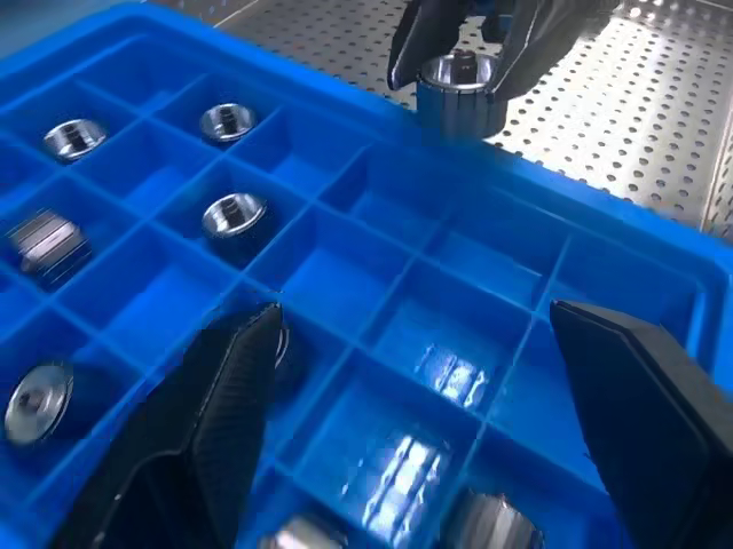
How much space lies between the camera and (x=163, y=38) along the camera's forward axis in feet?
0.90

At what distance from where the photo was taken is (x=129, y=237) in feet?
0.67

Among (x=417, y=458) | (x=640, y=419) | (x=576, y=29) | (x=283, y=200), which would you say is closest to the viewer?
(x=640, y=419)

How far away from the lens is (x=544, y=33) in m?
0.14

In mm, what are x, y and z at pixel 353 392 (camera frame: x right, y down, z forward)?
(-6, 50, 197)

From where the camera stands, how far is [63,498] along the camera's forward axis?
15.1 centimetres

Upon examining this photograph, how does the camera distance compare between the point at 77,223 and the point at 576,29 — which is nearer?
the point at 576,29

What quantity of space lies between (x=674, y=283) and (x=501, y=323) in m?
0.08

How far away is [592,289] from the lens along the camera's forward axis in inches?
8.75

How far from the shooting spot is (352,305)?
8.87 inches

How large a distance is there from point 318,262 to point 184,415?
17.7cm

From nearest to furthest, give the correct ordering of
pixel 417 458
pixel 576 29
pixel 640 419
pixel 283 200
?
pixel 640 419, pixel 576 29, pixel 417 458, pixel 283 200

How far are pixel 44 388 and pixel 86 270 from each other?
0.167 ft

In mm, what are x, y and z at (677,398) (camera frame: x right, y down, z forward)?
(44, 17, 63)

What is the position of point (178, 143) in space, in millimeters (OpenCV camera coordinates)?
(-105, -75, 247)

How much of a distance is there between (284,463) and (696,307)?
0.586ft

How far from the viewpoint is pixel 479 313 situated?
20.8 centimetres

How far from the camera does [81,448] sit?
151 mm

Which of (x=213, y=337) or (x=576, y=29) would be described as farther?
(x=576, y=29)

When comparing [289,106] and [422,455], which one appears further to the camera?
[289,106]

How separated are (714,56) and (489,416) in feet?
1.43

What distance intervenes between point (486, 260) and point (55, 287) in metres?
0.22

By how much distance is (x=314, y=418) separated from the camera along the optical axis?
17.9 cm
